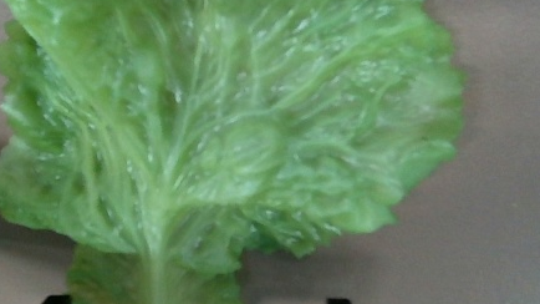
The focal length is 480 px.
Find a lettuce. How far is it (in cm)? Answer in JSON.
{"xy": [224, 60], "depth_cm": 11.0}
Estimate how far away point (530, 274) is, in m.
0.144
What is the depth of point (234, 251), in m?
0.144
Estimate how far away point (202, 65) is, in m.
0.111
